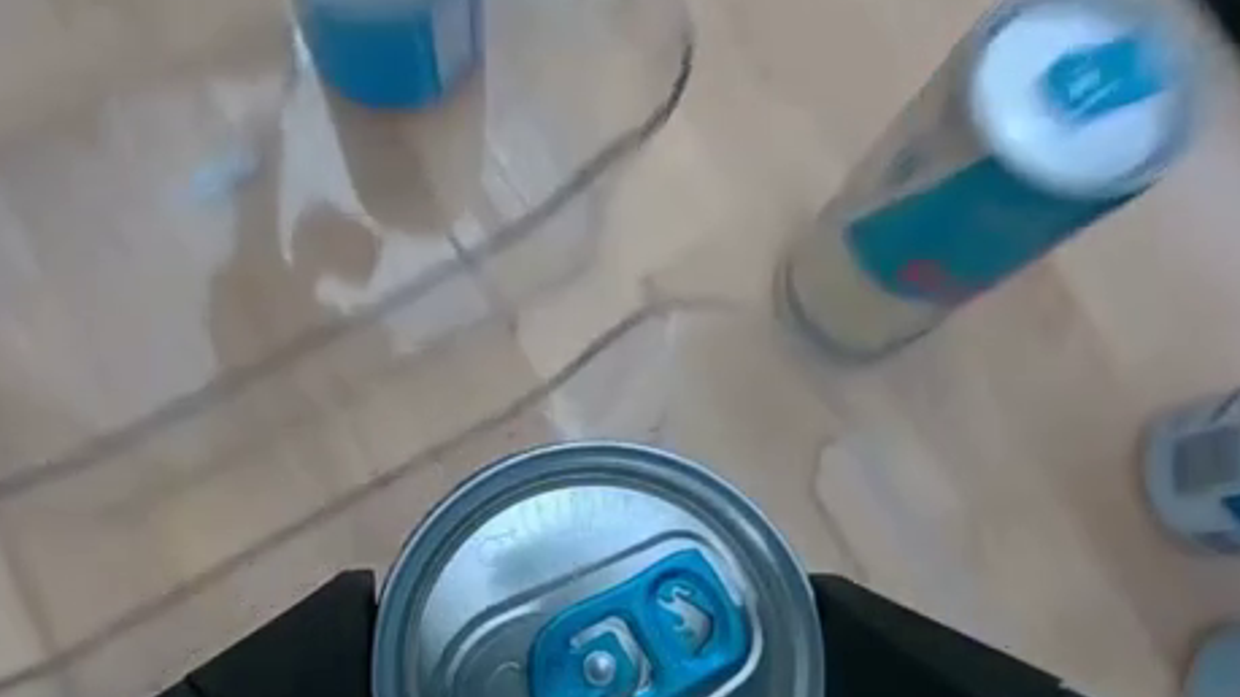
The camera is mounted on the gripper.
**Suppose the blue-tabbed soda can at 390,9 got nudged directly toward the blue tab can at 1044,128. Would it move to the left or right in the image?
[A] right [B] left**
A

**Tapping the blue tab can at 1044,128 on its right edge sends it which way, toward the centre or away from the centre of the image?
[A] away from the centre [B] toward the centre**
B

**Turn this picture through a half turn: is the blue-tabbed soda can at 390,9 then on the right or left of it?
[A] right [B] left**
A

